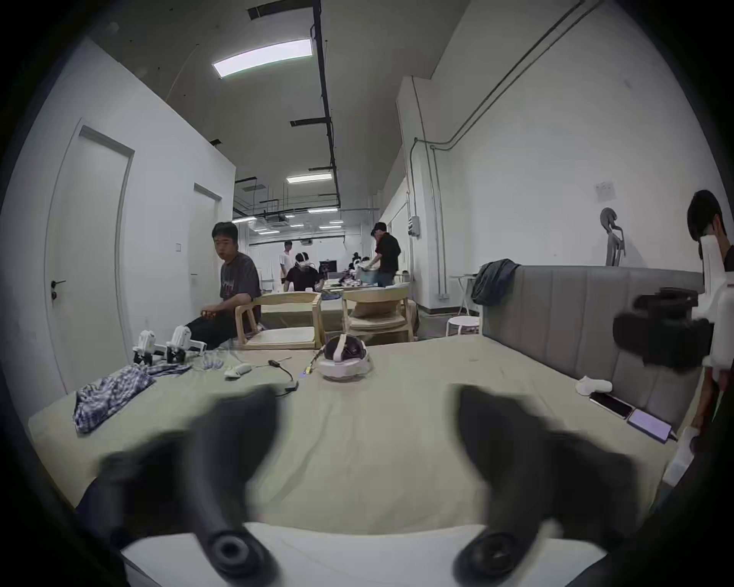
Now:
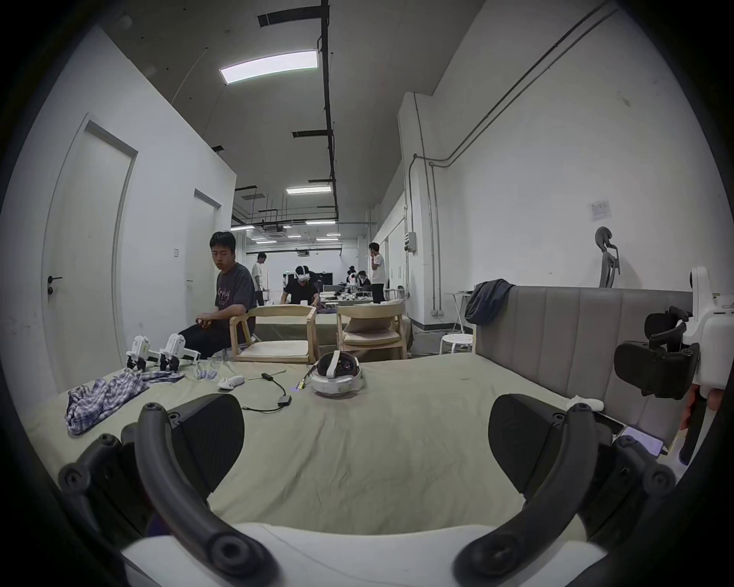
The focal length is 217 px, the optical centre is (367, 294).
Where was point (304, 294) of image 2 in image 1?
[309, 281]
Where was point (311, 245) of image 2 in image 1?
[314, 233]
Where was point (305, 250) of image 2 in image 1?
[308, 239]
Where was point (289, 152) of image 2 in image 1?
[287, 141]
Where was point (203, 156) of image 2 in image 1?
[201, 151]
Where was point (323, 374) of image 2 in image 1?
[330, 358]
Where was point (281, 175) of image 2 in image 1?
[281, 165]
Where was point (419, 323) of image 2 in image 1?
[425, 307]
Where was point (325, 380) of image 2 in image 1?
[332, 363]
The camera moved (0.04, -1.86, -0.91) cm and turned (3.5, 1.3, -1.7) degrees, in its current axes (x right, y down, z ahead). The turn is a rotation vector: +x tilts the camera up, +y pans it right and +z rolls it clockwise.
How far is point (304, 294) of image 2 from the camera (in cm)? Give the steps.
Match in image 1: (309, 281)
Lens distortion: small
Without the rotation = (309, 281) rotated by (-3.5, -1.3, 1.7) degrees = (304, 292)
Parallax in y = 292 - 294 = -2 px, too small to triangulate
Depth ≈ 315.9 cm
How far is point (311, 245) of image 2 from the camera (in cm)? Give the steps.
Match in image 1: (314, 233)
Lens distortion: small
Without the rotation = (314, 233) rotated by (-3.5, -1.3, 1.7) degrees = (311, 245)
Parallax in x = 311 - 311 = 0 px, too small to triangulate
Depth ≈ 732.8 cm
